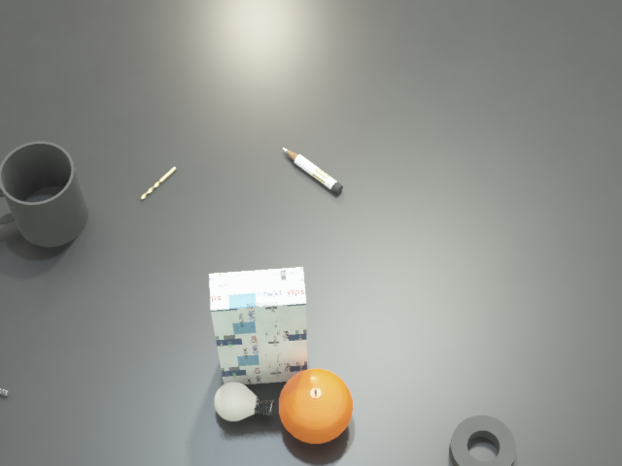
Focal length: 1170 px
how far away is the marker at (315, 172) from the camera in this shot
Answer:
130.7 cm
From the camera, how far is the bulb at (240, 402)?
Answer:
114.5 cm
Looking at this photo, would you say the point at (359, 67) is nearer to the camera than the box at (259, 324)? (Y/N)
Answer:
N
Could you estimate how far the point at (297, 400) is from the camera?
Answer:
111.6 cm
